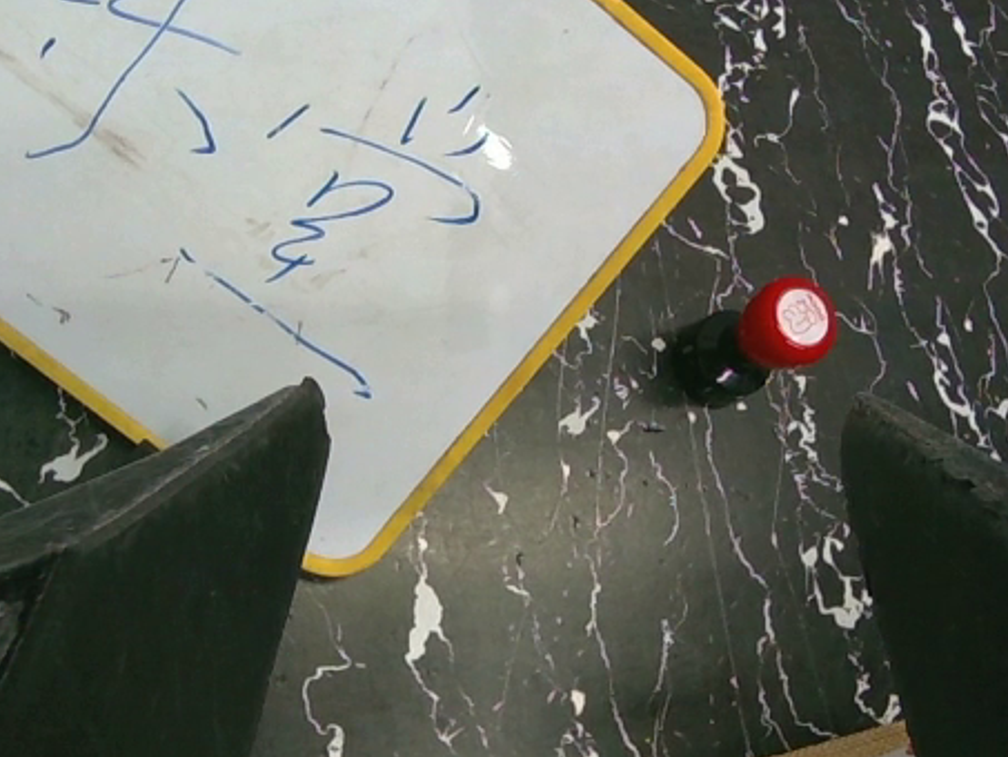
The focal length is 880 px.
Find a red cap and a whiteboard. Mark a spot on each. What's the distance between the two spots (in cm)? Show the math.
Red cap: pixel (791, 323), depth ~ 33.5 cm
Whiteboard: pixel (265, 112), depth ~ 27.3 cm
Offset in the image plane ~ 19.1 cm
Depth offset = 33.5 - 27.3 = 6.2 cm
Total distance = sqrt(offset in the image plane**2 + depth offset**2) = sqrt(19.1**2 + 6.2**2) = 20.1 cm
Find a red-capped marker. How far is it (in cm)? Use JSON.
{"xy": [726, 352], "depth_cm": 37.0}
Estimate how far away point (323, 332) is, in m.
0.28
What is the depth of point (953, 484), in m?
0.10
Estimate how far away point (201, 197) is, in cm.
27.6
